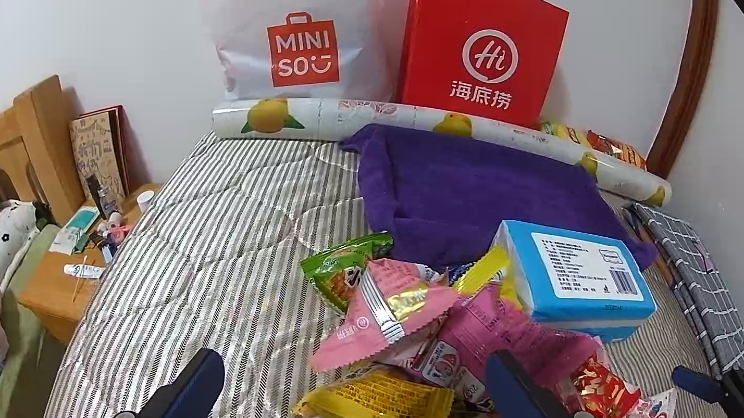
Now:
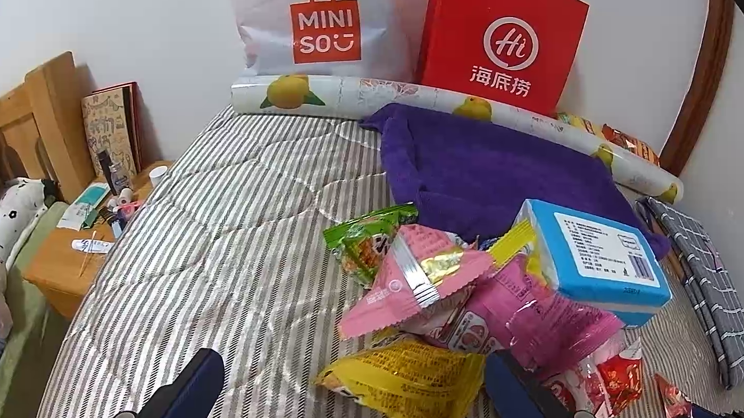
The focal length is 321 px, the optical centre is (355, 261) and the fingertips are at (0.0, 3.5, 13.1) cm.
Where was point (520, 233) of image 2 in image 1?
[493, 259]
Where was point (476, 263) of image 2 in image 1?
[442, 298]
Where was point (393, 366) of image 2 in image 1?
[363, 398]
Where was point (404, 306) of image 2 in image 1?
[372, 342]
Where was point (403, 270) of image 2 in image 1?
[370, 306]
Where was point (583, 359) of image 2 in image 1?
[560, 381]
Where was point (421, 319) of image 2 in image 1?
[391, 352]
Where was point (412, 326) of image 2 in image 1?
[384, 358]
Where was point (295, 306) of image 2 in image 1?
[275, 337]
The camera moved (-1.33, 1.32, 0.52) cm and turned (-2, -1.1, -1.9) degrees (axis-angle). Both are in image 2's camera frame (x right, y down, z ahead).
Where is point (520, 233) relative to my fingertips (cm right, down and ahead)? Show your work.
Same point in image 1: (493, 259)
Lens distortion: too large to triangulate
Depth by eye ≈ 18.7 cm
Right of the camera ≈ 10.6 cm
Down from the camera ≈ -1.8 cm
Offset = (right, down, depth) - fingertips = (10.6, -1.8, 18.7) - (0.0, 3.5, 13.1) = (10.6, -5.3, 5.6) cm
Between the fingers? no
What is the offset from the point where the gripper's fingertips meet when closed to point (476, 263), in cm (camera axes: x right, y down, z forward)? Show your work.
Same point in image 1: (442, 298)
Lens distortion: too large to triangulate
Depth by eye ≈ 14.1 cm
Right of the camera ≈ 5.6 cm
Down from the camera ≈ 0.1 cm
Offset = (right, down, depth) - fingertips = (5.6, 0.1, 14.1) - (0.0, 3.5, 13.1) = (5.6, -3.4, 1.0) cm
Between the fingers? no
